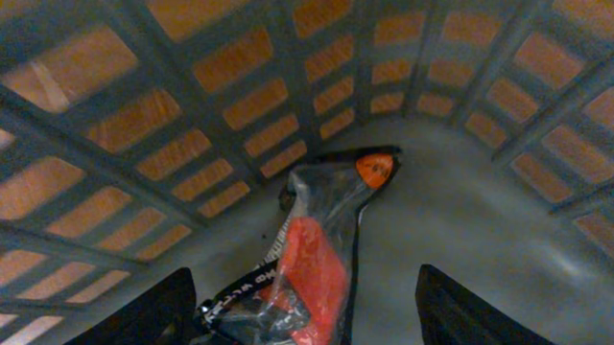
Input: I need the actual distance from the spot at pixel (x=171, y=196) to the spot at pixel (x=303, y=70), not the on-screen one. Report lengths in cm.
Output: 7.5 centimetres
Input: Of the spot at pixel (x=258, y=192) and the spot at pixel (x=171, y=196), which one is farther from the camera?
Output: the spot at pixel (x=258, y=192)
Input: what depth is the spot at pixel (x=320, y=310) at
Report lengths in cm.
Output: 13.5 centimetres
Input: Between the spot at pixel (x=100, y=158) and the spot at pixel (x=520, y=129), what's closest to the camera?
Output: the spot at pixel (x=100, y=158)
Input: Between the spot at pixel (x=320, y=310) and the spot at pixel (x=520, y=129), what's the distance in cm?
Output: 11.7 centimetres
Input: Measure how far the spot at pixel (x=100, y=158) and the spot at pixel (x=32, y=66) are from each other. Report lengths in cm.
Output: 3.4 centimetres
